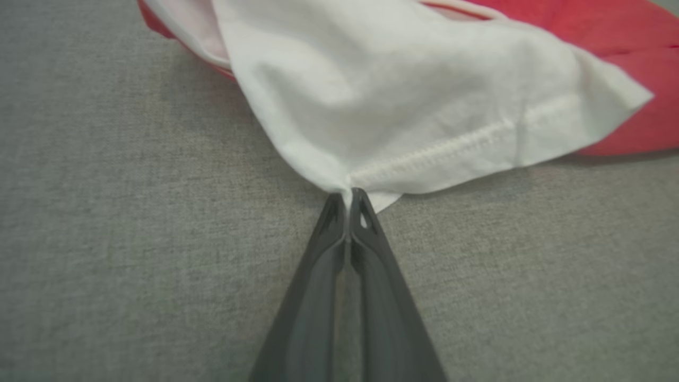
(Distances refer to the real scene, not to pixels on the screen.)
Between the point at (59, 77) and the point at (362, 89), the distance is 0.139 metres.
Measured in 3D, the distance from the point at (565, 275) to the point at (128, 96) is 0.196 metres.
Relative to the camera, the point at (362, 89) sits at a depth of 0.077 metres.
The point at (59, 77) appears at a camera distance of 0.109 metres.
